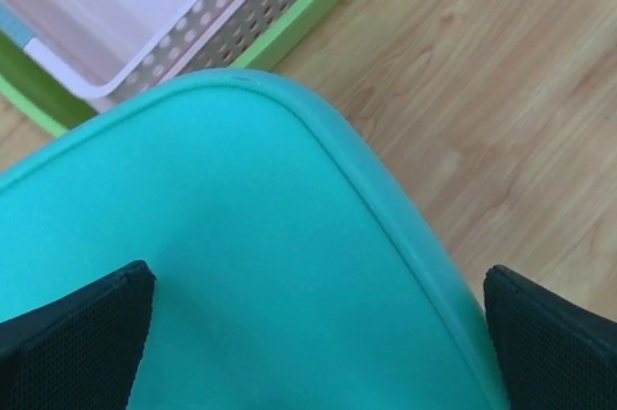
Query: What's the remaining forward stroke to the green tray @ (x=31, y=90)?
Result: ~22.5 centimeters
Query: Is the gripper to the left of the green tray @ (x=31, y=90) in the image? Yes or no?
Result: no
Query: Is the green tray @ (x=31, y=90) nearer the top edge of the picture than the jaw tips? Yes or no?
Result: yes
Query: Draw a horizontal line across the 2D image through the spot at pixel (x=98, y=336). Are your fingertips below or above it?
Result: above
